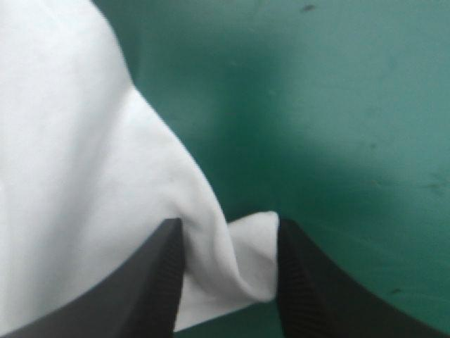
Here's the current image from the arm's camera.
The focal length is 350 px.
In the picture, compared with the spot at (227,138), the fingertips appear lower.
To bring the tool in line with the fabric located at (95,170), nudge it left.
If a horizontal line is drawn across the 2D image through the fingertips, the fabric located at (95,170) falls above it.
